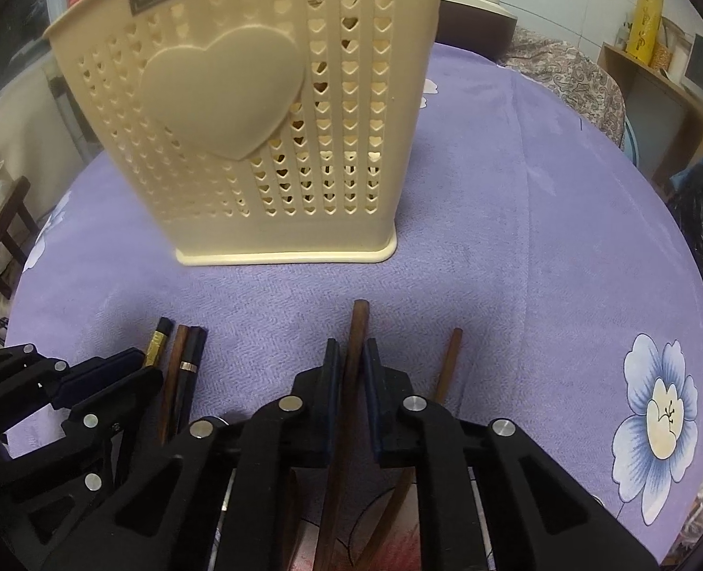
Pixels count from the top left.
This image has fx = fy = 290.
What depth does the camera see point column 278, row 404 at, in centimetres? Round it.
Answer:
8 cm
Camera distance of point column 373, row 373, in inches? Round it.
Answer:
4 in
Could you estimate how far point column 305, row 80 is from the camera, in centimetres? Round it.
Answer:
7 cm
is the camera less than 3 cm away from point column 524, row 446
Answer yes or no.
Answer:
no
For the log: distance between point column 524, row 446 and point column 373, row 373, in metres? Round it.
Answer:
0.06 m
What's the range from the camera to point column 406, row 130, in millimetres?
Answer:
90 mm
